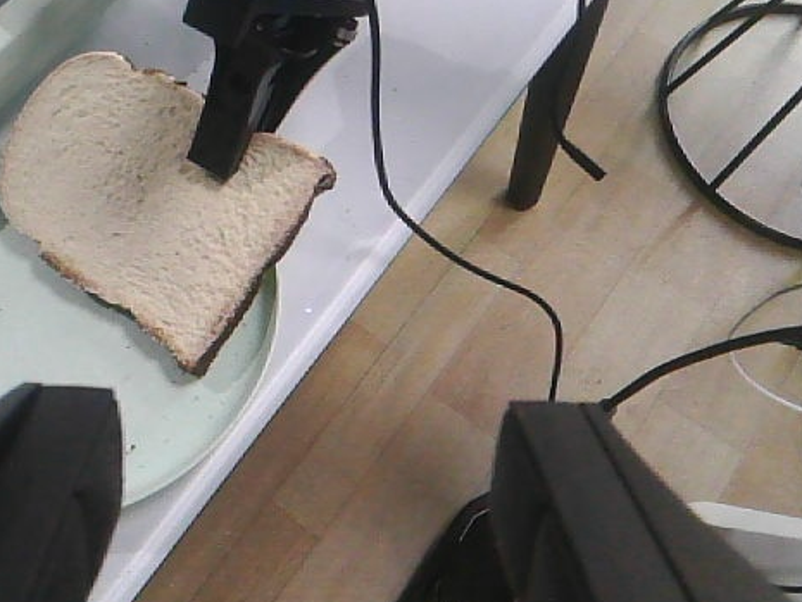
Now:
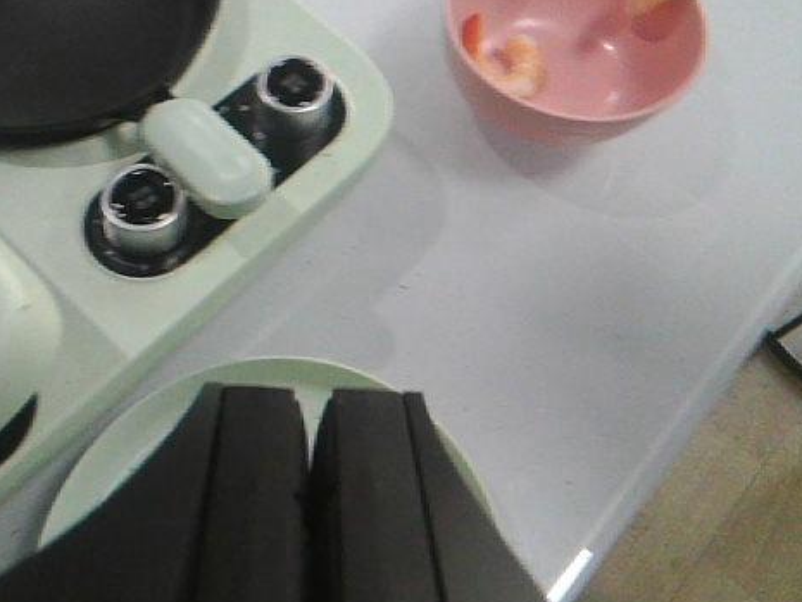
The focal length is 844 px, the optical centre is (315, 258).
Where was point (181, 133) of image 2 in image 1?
out of view
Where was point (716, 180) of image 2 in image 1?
out of view
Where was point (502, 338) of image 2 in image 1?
hidden
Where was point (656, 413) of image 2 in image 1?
[424, 143]
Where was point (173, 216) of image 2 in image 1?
out of view
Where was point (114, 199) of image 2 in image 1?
out of view
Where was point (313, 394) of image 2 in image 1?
[106, 162]
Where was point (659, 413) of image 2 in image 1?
[427, 143]
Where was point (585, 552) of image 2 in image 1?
[357, 261]
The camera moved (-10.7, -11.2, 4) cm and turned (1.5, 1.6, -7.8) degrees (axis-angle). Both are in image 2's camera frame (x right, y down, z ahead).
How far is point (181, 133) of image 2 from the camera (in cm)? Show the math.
Match in image 1: out of view, so can't triangulate
Estimated depth ≈ 33.3 cm
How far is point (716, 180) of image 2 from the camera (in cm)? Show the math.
Match in image 1: out of view, so can't triangulate
Estimated depth ≈ 46.1 cm
